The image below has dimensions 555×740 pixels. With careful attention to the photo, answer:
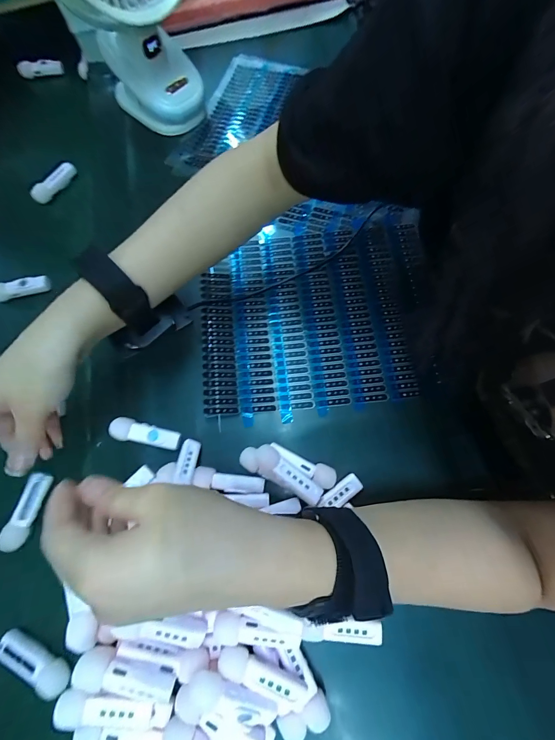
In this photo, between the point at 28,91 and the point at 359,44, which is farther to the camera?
the point at 28,91

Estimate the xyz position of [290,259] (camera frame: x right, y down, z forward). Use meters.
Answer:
(0.015, -0.128, 0.363)

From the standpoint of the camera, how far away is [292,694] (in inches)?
8.52

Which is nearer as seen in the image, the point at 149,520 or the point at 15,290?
the point at 149,520

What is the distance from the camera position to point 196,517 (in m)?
0.146

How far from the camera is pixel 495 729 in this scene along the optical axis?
0.263 m

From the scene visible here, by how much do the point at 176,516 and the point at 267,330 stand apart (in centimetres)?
22.1

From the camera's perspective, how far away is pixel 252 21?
503 mm

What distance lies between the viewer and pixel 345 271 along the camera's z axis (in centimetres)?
35.6

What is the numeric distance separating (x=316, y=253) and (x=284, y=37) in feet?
1.361

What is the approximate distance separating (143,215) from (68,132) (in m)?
0.258

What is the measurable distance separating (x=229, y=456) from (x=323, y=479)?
0.086 m

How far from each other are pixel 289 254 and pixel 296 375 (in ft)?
0.484

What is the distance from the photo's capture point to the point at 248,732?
0.209 meters

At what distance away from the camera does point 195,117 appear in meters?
0.420

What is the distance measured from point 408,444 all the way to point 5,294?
0.461 metres

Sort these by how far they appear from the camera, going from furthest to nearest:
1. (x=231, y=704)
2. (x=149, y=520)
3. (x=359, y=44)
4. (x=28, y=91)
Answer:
(x=28, y=91)
(x=231, y=704)
(x=359, y=44)
(x=149, y=520)

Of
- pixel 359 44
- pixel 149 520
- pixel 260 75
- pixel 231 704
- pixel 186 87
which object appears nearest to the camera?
pixel 149 520

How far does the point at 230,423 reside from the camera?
29.7cm

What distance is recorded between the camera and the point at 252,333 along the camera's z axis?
33.2cm

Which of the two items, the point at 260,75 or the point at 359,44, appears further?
the point at 260,75

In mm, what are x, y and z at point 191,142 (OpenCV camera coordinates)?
(-115, -306, 426)

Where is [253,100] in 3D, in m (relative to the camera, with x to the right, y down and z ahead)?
(-0.034, -0.382, 0.448)
